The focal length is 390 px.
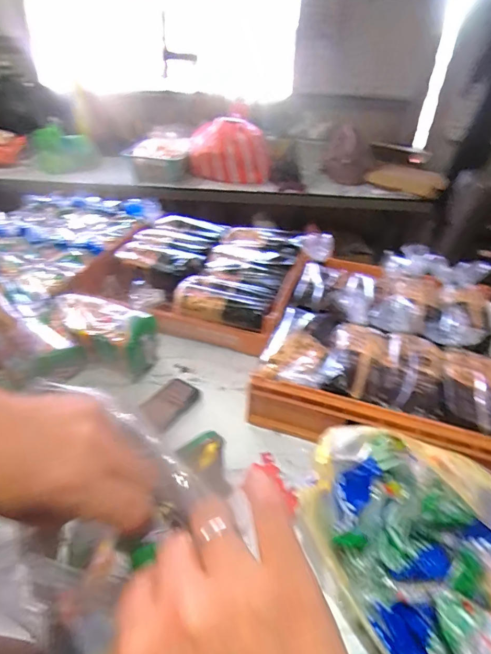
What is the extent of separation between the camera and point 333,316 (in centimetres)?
90.1

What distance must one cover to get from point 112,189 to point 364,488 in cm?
204.3

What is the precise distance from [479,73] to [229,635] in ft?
9.183

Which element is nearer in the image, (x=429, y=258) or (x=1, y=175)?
(x=429, y=258)

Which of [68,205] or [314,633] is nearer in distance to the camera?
[314,633]

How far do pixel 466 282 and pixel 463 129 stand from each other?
6.213 ft

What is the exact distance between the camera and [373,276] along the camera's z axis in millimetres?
1094

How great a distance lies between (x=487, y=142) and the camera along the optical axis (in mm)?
2365

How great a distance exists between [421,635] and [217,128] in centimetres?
232.4

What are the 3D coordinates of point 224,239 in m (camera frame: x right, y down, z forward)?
(-0.068, -0.277, 1.224)

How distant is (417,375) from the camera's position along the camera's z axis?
758mm

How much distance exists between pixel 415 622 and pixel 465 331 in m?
0.549

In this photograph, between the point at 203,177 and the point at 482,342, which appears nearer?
the point at 482,342

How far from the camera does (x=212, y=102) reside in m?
2.172

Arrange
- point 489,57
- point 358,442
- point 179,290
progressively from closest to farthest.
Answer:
point 358,442 → point 179,290 → point 489,57

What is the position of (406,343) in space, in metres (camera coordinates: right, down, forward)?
(0.342, 0.033, 0.848)

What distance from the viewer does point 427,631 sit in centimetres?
46.2

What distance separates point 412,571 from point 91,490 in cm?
48.7

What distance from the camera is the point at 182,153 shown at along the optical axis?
2.219 m

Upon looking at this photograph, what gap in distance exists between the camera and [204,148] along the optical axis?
2216mm

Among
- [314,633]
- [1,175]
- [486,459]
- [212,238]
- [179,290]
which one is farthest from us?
[1,175]

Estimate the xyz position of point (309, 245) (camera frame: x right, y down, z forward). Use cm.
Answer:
(18.1, -23.4, 111.8)

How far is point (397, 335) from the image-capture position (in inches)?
34.70
